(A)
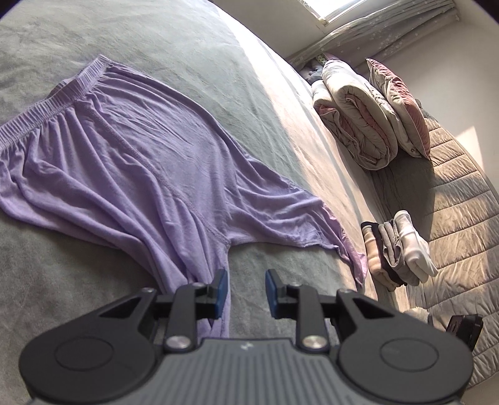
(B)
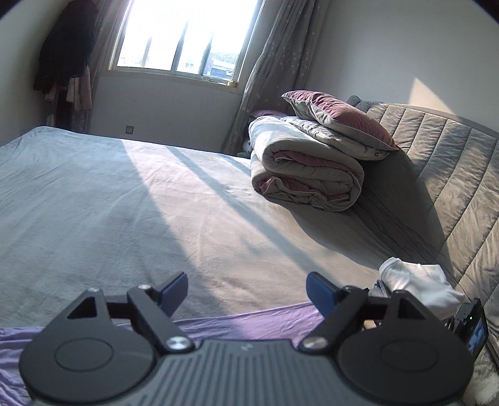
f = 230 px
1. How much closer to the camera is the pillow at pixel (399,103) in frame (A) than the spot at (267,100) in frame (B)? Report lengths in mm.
1266 mm
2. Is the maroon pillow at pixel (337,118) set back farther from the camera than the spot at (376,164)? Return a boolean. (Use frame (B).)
false
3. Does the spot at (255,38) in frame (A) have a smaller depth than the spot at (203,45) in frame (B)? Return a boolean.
true
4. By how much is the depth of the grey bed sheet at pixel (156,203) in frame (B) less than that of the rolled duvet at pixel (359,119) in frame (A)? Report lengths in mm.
251 mm
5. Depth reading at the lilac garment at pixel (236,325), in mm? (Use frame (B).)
383 mm
